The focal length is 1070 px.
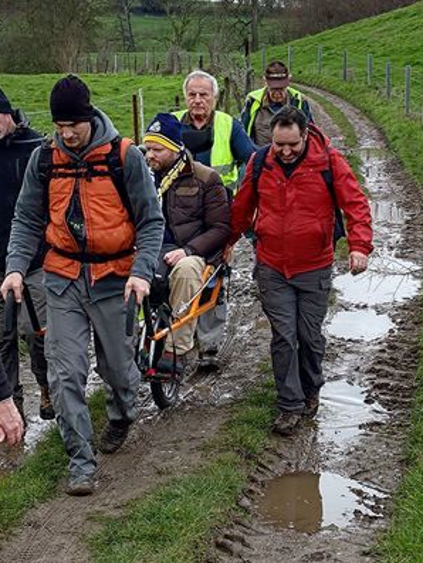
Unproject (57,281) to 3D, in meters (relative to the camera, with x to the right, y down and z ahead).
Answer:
(-0.91, 0.00, 6.27)

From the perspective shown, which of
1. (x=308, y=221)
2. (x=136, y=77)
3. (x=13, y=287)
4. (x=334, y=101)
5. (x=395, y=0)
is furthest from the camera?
(x=395, y=0)

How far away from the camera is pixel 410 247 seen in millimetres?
12600

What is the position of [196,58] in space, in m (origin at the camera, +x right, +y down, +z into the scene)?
(-0.68, -10.12, 48.43)

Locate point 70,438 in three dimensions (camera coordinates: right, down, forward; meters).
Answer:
(-0.83, 0.92, 6.24)

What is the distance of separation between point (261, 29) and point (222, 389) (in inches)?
2337

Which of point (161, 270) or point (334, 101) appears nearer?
point (161, 270)

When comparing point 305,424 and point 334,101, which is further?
point 334,101

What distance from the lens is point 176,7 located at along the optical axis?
55.7 meters

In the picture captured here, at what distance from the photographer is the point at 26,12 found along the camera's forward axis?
44.2m

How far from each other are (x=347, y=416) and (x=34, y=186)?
2774 millimetres

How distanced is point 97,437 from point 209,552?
1814 mm

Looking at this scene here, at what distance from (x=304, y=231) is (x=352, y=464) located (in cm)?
156

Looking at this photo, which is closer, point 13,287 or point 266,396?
point 13,287

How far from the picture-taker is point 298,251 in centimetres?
717

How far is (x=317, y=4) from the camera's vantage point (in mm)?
63622

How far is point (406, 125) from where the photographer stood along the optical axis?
23203 mm

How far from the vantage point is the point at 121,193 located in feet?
20.1

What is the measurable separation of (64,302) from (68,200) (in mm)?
620

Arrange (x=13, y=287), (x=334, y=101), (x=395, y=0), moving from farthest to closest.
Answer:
1. (x=395, y=0)
2. (x=334, y=101)
3. (x=13, y=287)

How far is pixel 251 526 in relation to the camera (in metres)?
5.76

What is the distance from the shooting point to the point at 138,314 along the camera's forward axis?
23.5 feet

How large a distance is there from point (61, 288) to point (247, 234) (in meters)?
2.23
